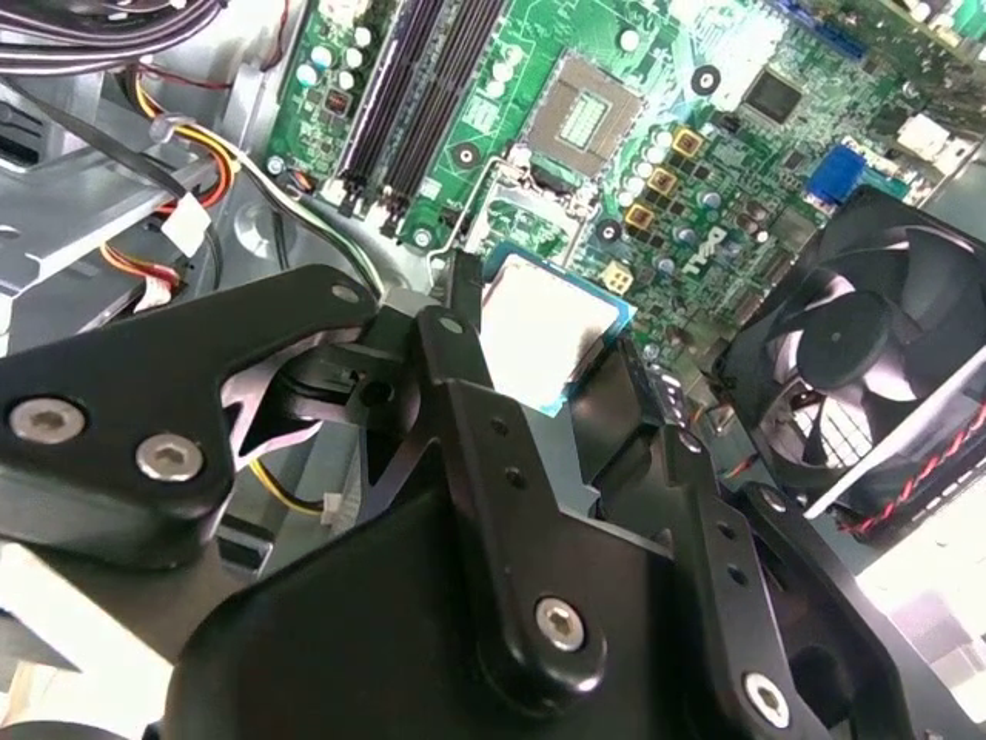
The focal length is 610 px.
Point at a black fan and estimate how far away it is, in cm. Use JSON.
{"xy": [874, 319], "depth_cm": 19.6}
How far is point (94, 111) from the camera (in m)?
0.220
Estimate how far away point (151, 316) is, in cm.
8.2
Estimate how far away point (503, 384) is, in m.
0.155
